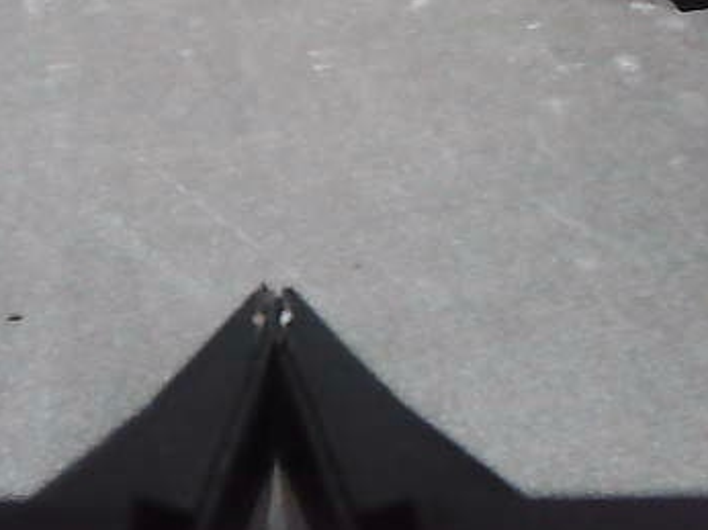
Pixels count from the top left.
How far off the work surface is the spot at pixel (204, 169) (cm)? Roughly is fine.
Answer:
0
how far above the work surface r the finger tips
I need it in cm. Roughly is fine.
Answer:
10
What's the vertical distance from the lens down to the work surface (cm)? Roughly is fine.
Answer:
20
